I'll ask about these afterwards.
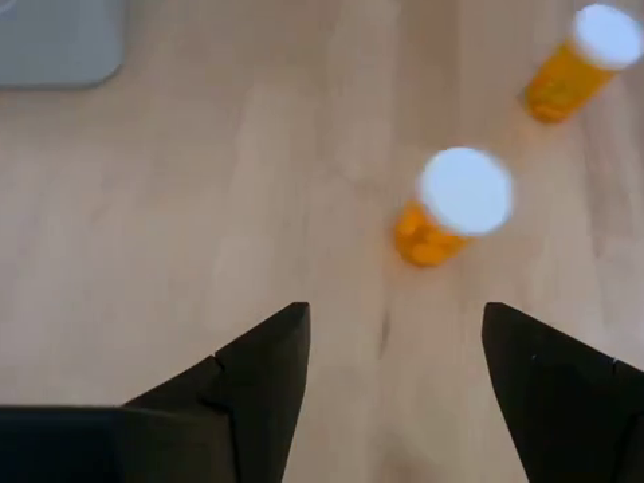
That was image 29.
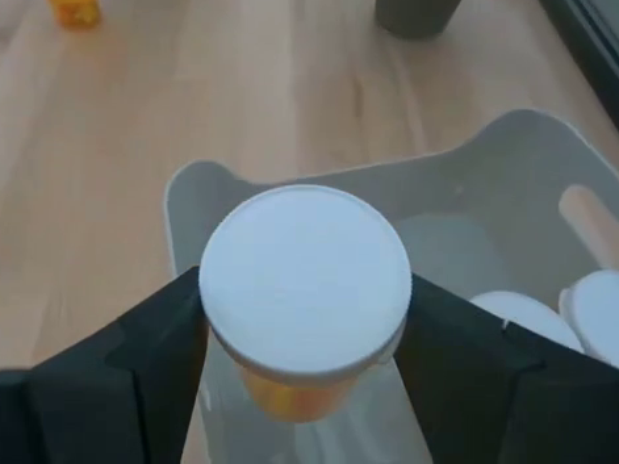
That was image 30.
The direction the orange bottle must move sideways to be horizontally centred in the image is right.
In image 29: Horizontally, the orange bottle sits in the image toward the right.
